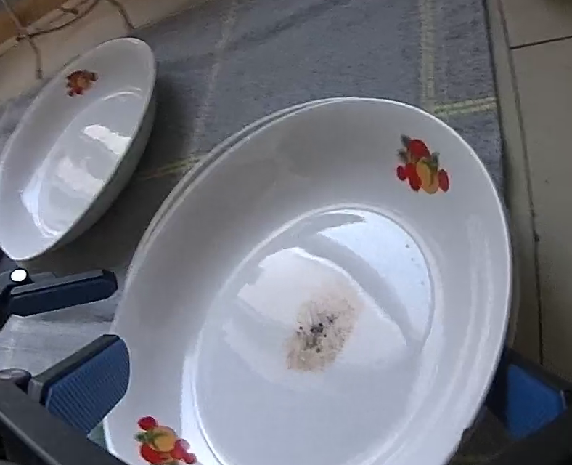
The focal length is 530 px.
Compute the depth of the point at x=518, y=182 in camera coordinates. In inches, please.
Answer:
8.3 in
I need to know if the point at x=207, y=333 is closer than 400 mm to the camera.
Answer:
yes
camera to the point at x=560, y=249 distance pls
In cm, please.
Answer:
19.0 cm
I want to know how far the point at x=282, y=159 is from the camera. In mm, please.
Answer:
188 mm
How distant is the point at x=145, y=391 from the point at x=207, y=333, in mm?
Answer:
33 mm
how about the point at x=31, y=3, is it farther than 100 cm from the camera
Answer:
no
